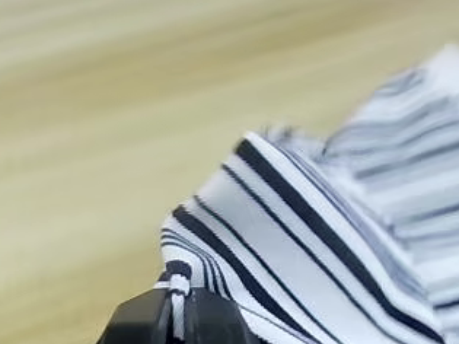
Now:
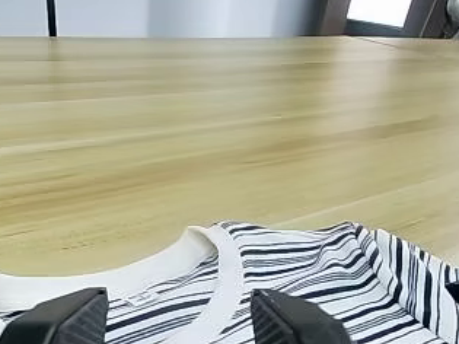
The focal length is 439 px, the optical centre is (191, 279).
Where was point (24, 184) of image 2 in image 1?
out of view
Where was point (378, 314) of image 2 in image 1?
out of view
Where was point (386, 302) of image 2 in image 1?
out of view
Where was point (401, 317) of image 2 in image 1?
out of view
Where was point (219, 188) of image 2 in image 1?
out of view
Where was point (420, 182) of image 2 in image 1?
out of view
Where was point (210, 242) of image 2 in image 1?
out of view
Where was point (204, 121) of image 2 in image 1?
out of view
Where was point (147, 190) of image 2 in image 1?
out of view
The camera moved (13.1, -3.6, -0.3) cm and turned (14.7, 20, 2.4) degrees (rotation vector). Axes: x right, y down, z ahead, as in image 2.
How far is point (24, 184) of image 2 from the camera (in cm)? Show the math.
In image 1: out of view, so can't triangulate
Depth ≈ 34.4 cm
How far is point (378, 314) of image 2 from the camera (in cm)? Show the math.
In image 1: out of view, so can't triangulate
Depth ≈ 24.9 cm
